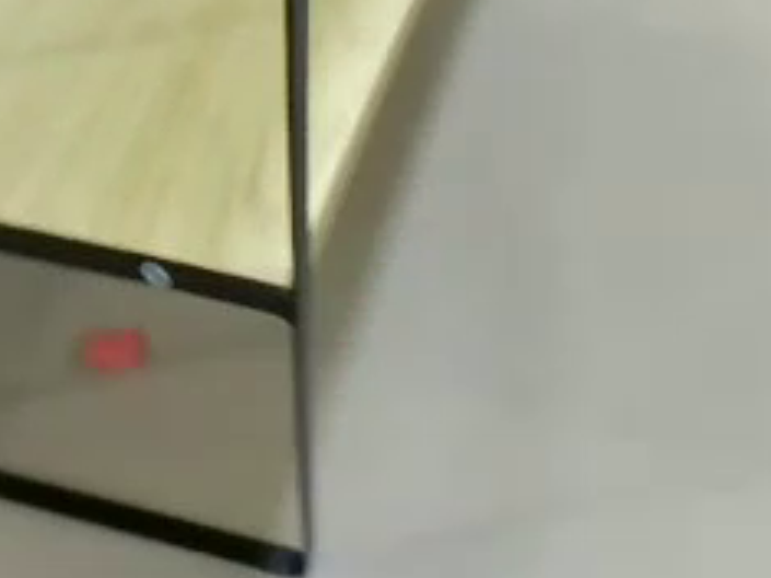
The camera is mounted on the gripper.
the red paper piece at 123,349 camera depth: 47 centimeters
